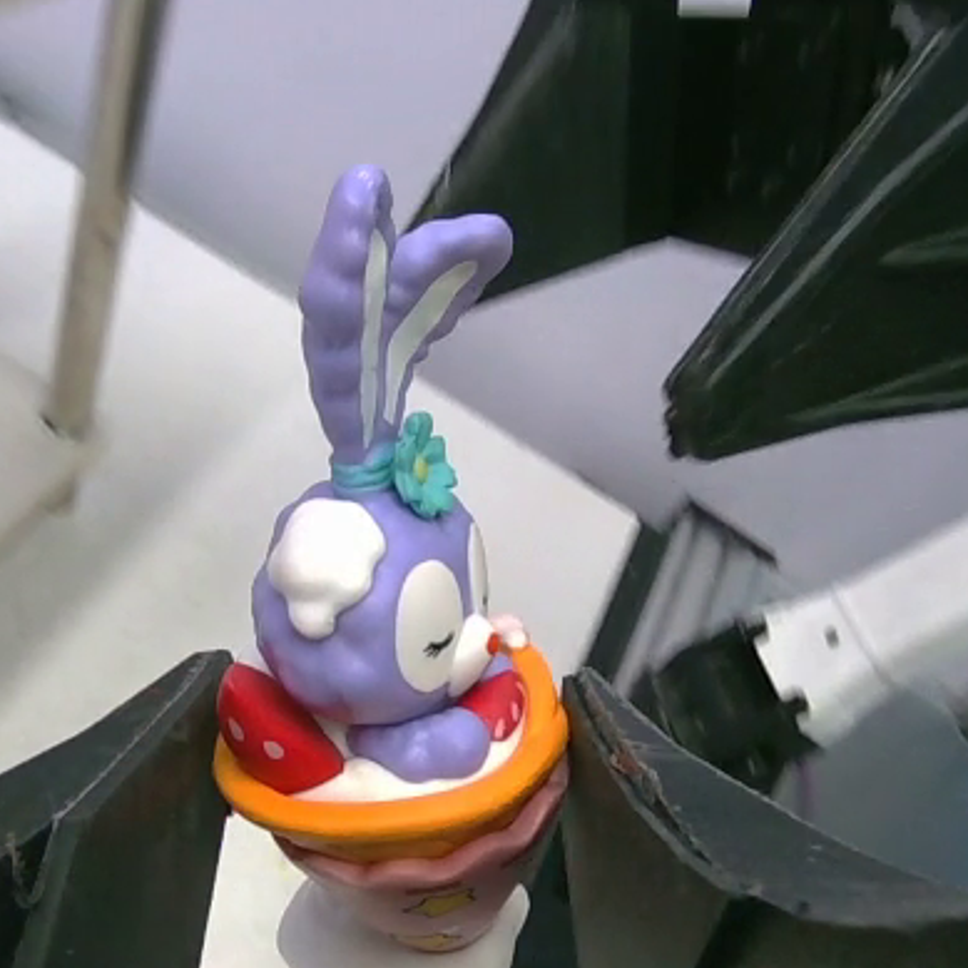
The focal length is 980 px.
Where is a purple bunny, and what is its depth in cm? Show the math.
Location: (369, 593)
Endpoints: (377, 759), (384, 175)
Size in the image = sqrt((384 - 377)^2 + (759 - 175)^2) = 584 px
Real size ≈ 6.6 cm
Depth = focal length * real size / size in the image = 980 * 6.6 / 584 = 11.1 cm
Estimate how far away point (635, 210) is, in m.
0.22
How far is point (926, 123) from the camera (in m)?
0.13
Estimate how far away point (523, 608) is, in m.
0.69
